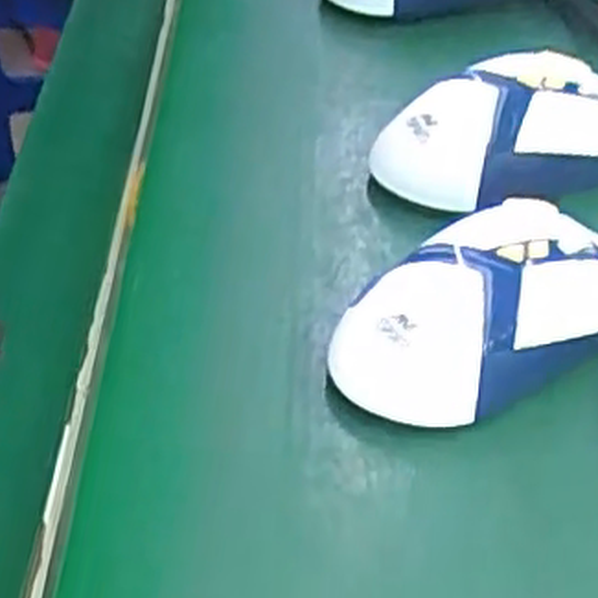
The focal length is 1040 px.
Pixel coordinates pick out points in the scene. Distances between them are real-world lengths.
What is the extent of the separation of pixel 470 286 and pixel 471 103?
4.71 inches

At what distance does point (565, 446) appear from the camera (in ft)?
1.188

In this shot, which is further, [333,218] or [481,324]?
[333,218]

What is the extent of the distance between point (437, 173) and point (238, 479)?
0.167 m

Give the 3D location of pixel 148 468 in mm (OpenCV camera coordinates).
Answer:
(-53, 60, 369)

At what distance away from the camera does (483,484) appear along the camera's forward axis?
1.154ft

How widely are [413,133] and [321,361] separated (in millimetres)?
122

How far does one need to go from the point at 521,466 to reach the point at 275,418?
0.087 metres

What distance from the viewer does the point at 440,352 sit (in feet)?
1.171

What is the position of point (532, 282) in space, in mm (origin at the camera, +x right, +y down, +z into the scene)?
(82, -6, 366)

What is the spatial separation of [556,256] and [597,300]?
0.022 metres

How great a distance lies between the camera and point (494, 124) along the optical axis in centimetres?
44.8

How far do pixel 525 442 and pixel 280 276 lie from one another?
0.416ft

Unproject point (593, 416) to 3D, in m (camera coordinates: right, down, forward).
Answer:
(0.105, 0.042, 0.371)

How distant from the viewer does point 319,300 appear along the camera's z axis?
1.348 feet

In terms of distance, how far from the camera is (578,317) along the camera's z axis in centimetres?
37.1

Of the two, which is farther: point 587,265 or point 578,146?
point 578,146

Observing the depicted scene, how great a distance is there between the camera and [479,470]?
0.356 metres

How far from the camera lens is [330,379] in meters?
0.377

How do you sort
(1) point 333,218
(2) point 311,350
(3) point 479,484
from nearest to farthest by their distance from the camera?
(3) point 479,484 < (2) point 311,350 < (1) point 333,218

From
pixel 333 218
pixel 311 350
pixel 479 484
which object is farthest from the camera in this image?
pixel 333 218

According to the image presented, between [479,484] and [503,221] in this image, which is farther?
[503,221]

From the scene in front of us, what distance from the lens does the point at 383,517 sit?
0.344 metres
